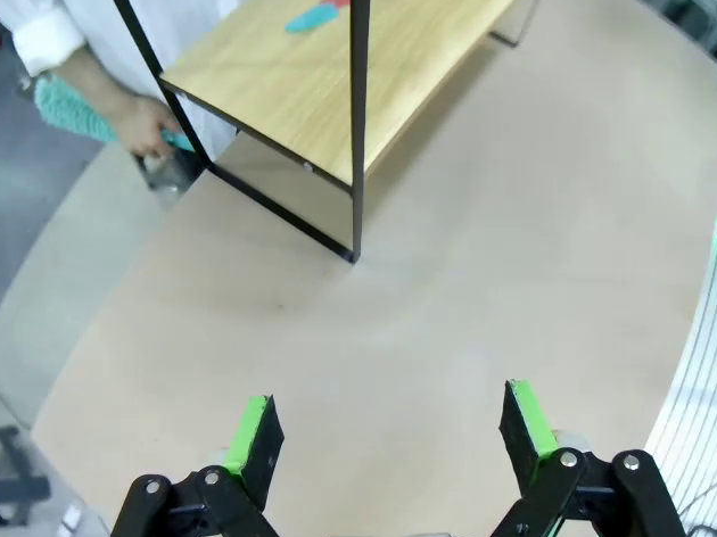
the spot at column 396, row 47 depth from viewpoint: 0.299 meters
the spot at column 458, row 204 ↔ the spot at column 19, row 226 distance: 1.862 meters
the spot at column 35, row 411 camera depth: 1.177 meters
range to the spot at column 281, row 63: 0.293 meters
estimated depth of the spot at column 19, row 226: 1.380 meters
